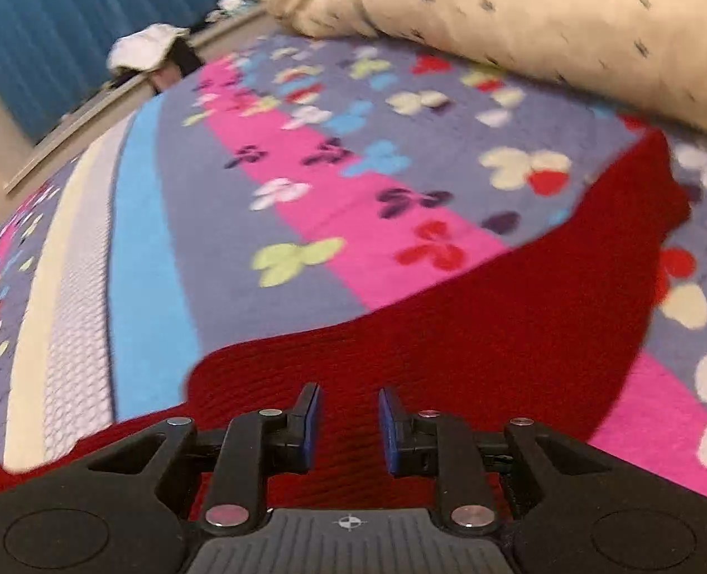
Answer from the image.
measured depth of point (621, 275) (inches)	8
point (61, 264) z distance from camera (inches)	22
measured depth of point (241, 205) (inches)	17
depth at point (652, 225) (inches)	9
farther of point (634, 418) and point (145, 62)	point (145, 62)
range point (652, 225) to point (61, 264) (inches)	29
